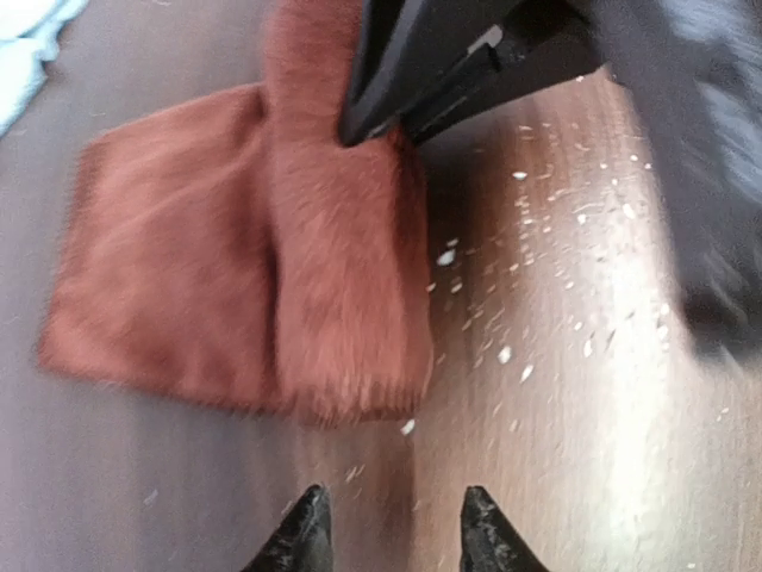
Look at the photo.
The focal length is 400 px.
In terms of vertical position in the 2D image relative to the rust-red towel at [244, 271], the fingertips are further down.
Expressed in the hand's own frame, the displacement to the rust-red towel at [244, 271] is 0.062 m left, 0.033 m up and 0.082 m forward.
